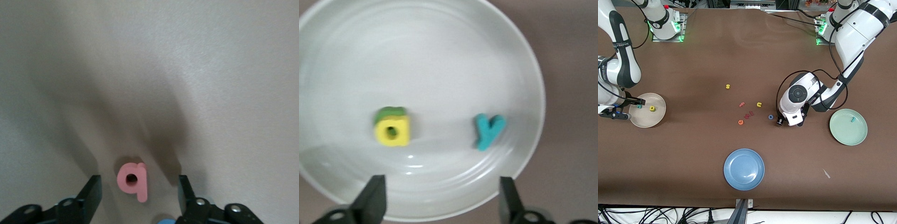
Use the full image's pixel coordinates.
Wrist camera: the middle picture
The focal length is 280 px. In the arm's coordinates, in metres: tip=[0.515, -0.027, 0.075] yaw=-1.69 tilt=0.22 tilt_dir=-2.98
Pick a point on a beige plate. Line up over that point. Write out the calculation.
Beige plate: pixel (318, 45)
Going straight down, the gripper lands at: (443, 131)
Gap right in the image ≈ -0.085 m
Gap up in the image ≈ 0.077 m
Image right, in the arm's axes = (cos(yaw), sin(yaw)) = (cos(-1.69), sin(-1.69)) = (-0.119, -0.993)
Image up, in the arm's axes = (-sin(yaw), cos(yaw)) = (0.993, -0.119)
Move = gap right * image right + gap up * image up = -0.085 * (-0.119, -0.993) + 0.077 * (0.993, -0.119) = (0.087, 0.075) m
New position = tip + move = (0.515, -0.027) + (0.087, 0.075) = (0.602, 0.048) m
Distance to move = sqrt(0.087^2 + 0.075^2) = 0.115 m
Lined up to begin with (within 0.02 m)? 0.115 >= 0.02, so no
